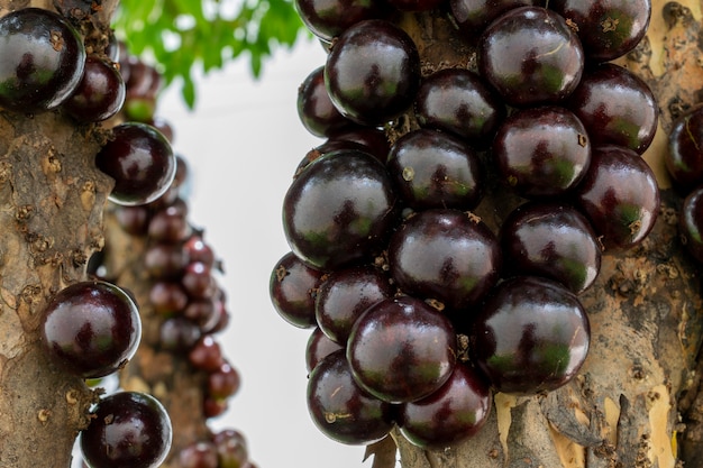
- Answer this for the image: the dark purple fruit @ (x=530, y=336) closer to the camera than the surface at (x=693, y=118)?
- yes
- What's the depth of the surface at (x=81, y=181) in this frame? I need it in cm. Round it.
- about 30 centimeters
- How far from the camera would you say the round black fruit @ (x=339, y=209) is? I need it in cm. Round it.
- about 26 centimeters
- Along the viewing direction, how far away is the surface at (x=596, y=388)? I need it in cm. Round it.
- about 27 centimeters
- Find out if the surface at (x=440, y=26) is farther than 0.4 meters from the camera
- no
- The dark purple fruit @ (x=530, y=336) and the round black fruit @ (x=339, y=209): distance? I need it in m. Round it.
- about 0.05 meters
